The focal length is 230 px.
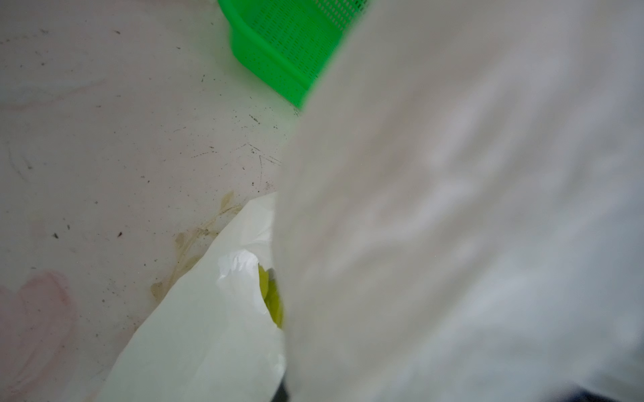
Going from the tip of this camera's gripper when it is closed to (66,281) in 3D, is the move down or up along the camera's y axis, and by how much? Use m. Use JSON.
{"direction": "down", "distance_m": 0.031}

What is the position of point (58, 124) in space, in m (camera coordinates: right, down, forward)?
(-0.271, -0.070, 0.236)

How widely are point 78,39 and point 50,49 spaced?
1.09 inches

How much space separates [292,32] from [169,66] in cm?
22.3

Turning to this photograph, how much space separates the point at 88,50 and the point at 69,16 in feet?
0.119

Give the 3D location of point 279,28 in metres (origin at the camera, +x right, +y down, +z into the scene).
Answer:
(-0.066, -0.276, 0.400)

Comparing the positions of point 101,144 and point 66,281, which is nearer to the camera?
point 66,281

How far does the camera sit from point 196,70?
31.8 cm

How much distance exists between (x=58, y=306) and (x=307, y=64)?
455mm

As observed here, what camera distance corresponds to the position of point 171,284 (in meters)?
0.273

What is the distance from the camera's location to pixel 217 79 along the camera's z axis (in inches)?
13.09

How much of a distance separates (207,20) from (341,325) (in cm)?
42.5

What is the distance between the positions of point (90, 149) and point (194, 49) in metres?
0.180

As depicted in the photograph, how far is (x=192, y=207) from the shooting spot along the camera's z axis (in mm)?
295

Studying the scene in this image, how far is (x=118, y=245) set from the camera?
9.88 inches

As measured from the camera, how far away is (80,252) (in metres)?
0.234

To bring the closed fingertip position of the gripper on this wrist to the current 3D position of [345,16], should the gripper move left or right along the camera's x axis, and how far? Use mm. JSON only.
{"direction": "right", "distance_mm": 57}

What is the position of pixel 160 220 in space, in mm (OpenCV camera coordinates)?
(-191, 29, 275)

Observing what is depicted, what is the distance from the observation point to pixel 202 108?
0.316 meters

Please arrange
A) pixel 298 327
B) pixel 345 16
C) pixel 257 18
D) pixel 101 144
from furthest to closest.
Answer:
pixel 345 16, pixel 257 18, pixel 101 144, pixel 298 327

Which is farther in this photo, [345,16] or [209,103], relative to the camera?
[345,16]

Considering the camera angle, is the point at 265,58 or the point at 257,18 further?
the point at 257,18

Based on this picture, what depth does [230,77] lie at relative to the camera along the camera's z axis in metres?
0.343

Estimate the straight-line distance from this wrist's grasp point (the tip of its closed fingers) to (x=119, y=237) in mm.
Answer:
271

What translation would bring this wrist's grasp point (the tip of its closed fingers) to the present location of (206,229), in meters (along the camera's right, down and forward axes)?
(-0.148, -0.008, 0.205)

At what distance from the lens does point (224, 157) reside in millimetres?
324

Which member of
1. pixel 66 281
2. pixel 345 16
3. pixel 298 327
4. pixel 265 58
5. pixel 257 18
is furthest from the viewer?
pixel 345 16
